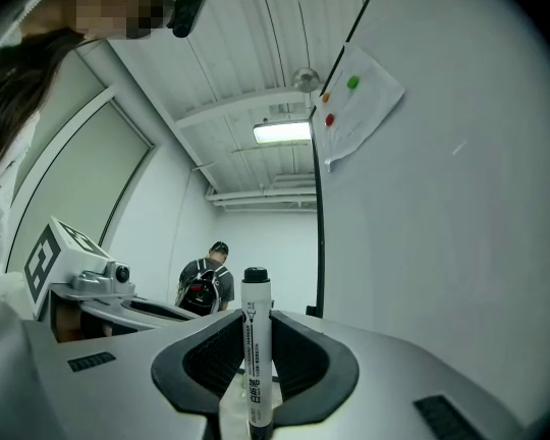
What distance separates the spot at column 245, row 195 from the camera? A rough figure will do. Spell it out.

Two hundred eight centimetres.

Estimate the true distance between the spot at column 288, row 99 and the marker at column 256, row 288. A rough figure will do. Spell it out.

One hundred fifty-six centimetres.

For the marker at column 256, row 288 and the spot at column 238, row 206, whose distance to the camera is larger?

The spot at column 238, row 206.

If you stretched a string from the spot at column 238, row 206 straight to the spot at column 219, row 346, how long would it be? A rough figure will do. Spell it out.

Two hundred forty-seven centimetres.

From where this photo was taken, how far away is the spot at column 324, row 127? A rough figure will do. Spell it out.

Thirty-seven centimetres.

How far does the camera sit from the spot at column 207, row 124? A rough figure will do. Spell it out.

One hundred fifty-five centimetres.

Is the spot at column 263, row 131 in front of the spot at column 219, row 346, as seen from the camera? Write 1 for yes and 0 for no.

0

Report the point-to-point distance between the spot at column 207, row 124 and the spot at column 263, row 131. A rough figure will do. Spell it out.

Seventy-four centimetres.

